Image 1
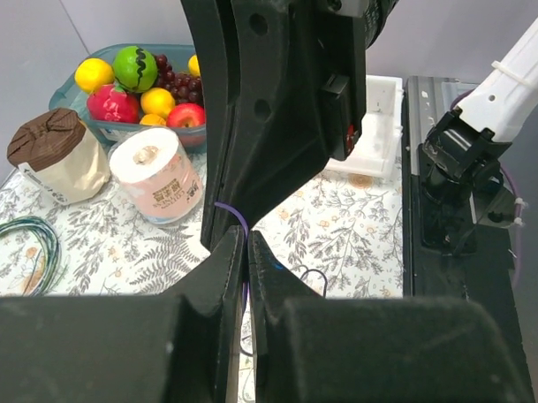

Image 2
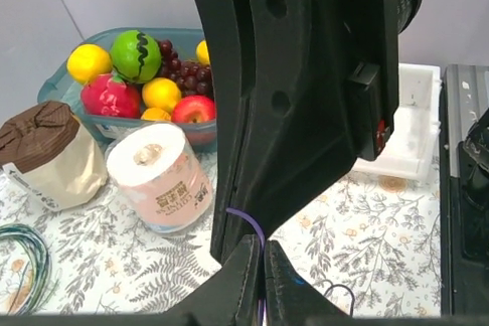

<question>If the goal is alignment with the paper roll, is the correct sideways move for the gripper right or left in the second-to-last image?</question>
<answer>left</answer>
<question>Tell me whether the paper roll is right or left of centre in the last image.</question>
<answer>left</answer>
